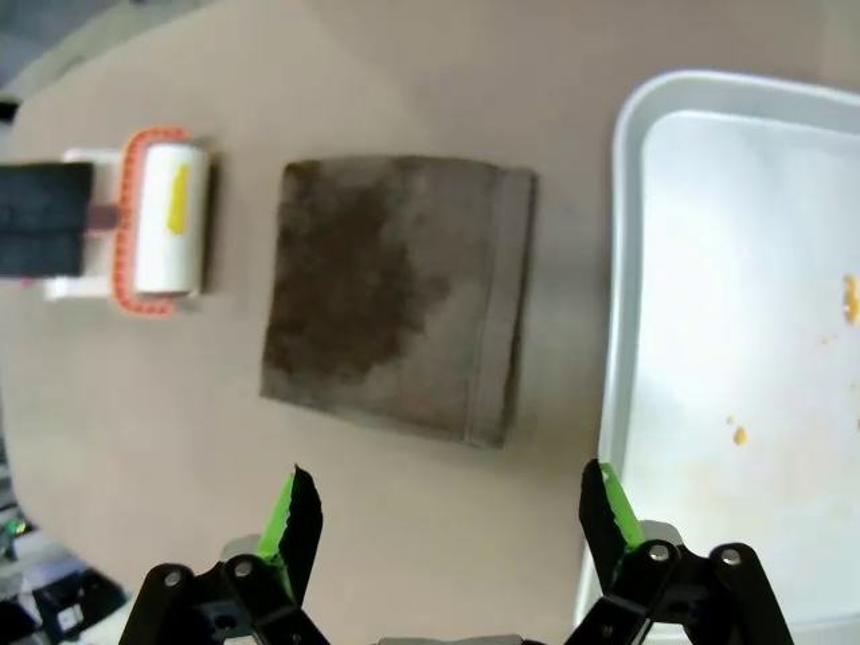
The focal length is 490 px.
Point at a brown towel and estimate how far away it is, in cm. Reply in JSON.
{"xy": [395, 315], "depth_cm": 29.0}
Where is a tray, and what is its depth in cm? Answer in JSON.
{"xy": [735, 168], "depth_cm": 23.0}
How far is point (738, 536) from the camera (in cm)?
23.8
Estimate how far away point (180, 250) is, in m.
0.308
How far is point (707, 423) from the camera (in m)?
0.243
